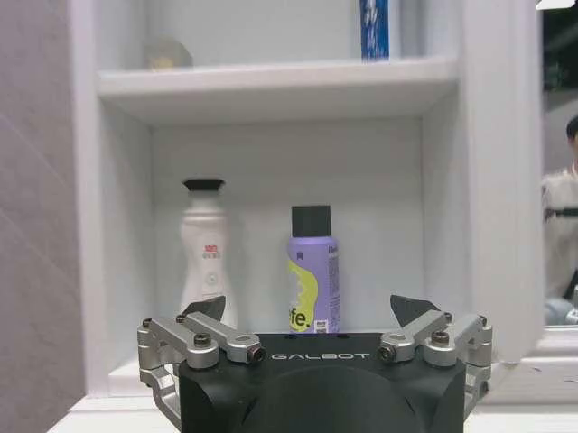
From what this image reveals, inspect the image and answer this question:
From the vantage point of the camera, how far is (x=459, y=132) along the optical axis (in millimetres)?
259

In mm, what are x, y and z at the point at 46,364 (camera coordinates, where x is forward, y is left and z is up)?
(364, 255, -151)

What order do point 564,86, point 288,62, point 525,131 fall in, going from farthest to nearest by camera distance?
point 288,62 → point 564,86 → point 525,131

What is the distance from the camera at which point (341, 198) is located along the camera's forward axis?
1.176 ft

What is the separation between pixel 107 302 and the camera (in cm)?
26.4

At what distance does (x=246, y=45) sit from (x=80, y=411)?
13.75 inches

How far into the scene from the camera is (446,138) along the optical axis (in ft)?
0.927

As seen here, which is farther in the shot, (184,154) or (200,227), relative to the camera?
(184,154)

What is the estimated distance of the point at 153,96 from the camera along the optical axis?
272 millimetres

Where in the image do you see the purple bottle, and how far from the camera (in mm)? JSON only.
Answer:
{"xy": [313, 271], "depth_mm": 306}

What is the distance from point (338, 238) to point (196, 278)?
0.468ft

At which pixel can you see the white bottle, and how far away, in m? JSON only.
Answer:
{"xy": [206, 255], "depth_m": 0.310}

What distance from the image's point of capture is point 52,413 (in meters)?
0.365

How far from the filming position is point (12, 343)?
36.5cm

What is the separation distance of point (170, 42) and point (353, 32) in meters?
0.175

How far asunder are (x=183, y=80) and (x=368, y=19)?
181mm

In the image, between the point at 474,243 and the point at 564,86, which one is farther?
the point at 564,86

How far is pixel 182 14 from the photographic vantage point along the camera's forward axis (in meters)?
0.355

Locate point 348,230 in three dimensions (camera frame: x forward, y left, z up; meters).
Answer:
(0.358, -0.057, -0.010)
